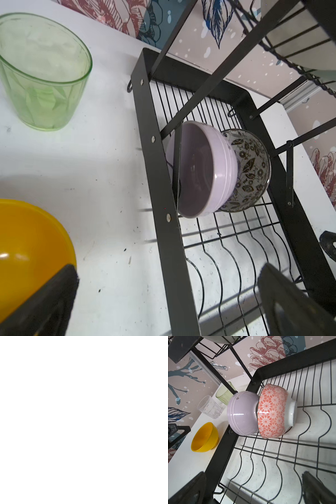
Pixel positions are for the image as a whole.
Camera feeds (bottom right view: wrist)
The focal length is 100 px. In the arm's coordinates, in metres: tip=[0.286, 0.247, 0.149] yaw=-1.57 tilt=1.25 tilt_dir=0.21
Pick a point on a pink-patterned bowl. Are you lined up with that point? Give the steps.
Pink-patterned bowl: pixel (273, 410)
Spot straight below the gripper: (290, 492)
Gap right in the image ~ 0.024 m (measured in the arm's xy plane; from this camera angle, the point appears left of the landing spot)
Gap up in the image ~ 0.099 m
Image right, in the arm's axes = (cos(yaw), sin(yaw)) = (cos(-1.57), sin(-1.57)) = (0.001, -1.000)
Image up, in the arm's axes = (-sin(yaw), cos(yaw)) = (1.000, 0.001)
Move = gap right * image right + gap up * image up = 0.024 * (0.001, -1.000) + 0.099 * (1.000, 0.001) = (0.099, -0.024) m
Goal = tip + move = (0.286, 0.247) + (0.099, -0.024) = (0.385, 0.223) m
Distance to move = sqrt(0.099**2 + (-0.024)**2) = 0.102 m
Lined up (within 0.02 m)? 0.102 >= 0.02, so no
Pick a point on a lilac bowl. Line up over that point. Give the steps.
Lilac bowl: pixel (243, 413)
Spot straight below the gripper: (290, 492)
Gap right in the image ~ -0.043 m
Gap up in the image ~ 0.128 m
Image right, in the arm's axes = (cos(yaw), sin(yaw)) = (cos(-1.57), sin(-1.57)) = (0.001, -1.000)
Image up, in the arm's axes = (-sin(yaw), cos(yaw)) = (1.000, 0.001)
Move = gap right * image right + gap up * image up = -0.043 * (0.001, -1.000) + 0.128 * (1.000, 0.001) = (0.128, 0.043) m
Goal = tip + move = (0.286, 0.247) + (0.128, 0.043) = (0.414, 0.290) m
Distance to move = sqrt(0.128**2 + 0.043**2) = 0.135 m
Already lined up (within 0.02 m)? 0.135 >= 0.02, so no
